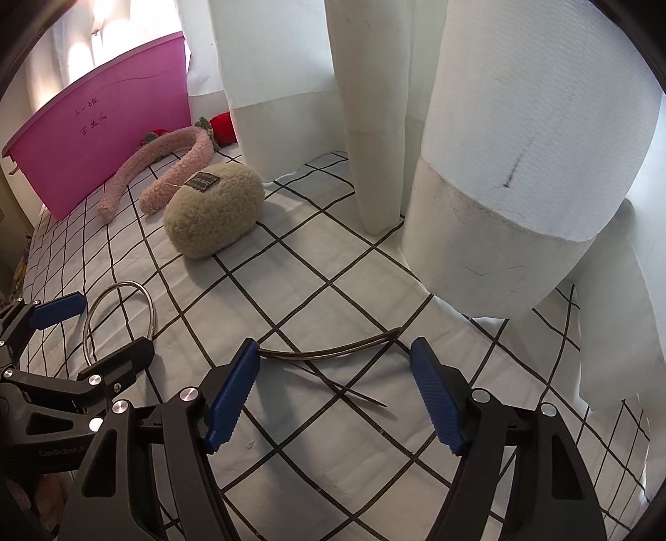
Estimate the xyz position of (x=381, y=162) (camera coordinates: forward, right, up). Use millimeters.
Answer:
(128, 26, 67)

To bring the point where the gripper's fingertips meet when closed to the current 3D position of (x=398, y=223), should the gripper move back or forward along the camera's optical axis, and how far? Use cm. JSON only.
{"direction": "forward", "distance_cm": 4.1}

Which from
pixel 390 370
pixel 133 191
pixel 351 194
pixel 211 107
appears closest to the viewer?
pixel 390 370

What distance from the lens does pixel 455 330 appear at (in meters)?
0.127

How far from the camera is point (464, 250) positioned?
101 mm

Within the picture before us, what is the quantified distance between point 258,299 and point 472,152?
12.7cm

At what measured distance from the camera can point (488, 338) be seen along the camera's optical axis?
0.124m

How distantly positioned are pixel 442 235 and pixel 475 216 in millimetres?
21

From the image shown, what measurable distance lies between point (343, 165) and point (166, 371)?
0.716 feet

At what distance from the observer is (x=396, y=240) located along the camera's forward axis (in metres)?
0.164

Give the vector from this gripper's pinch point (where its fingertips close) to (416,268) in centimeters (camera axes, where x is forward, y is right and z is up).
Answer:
(1.2, 4.6, 4.5)

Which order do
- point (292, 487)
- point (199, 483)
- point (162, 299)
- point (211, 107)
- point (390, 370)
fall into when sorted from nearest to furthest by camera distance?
point (199, 483) → point (292, 487) → point (390, 370) → point (162, 299) → point (211, 107)

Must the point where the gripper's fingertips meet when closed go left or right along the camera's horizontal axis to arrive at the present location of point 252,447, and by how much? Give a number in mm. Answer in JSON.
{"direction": "left", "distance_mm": 38}

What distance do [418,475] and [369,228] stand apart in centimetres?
14.7

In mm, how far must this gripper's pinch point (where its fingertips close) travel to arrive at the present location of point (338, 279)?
43

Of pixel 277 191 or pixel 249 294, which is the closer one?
pixel 249 294

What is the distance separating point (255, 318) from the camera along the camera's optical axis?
134mm

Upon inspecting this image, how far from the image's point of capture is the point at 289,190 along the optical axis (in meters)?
0.194

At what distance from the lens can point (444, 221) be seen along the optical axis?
0.100 m

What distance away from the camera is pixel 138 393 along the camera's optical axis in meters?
0.105

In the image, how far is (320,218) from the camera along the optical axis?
0.175 m

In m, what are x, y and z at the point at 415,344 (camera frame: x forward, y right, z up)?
(0.111, 0.037, -0.028)

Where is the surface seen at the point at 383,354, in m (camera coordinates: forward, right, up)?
(0.122, 0.025, -0.035)

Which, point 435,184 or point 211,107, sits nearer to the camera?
point 435,184

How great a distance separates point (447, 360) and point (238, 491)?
0.122 meters

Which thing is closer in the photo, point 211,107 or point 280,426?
point 280,426

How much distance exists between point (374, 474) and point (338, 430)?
0.027 metres
